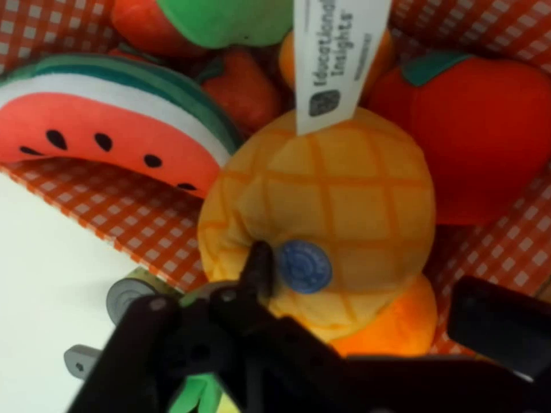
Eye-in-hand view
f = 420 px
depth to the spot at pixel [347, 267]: 15 centimeters
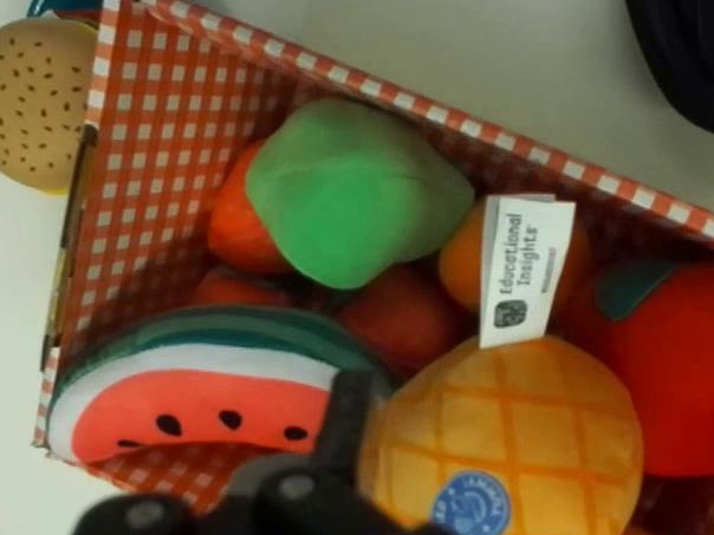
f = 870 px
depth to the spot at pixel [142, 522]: 11 centimeters
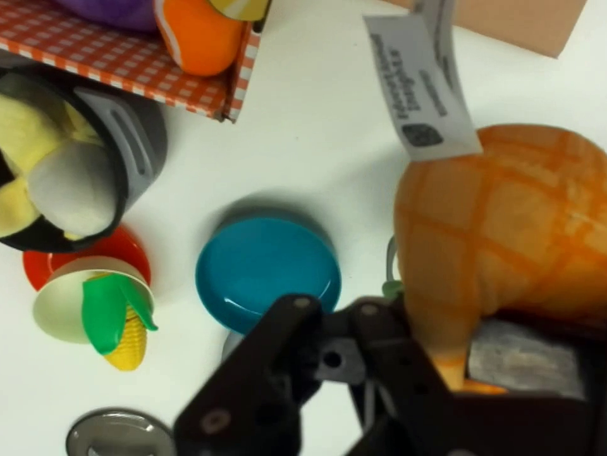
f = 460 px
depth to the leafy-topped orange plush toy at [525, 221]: 11 centimeters
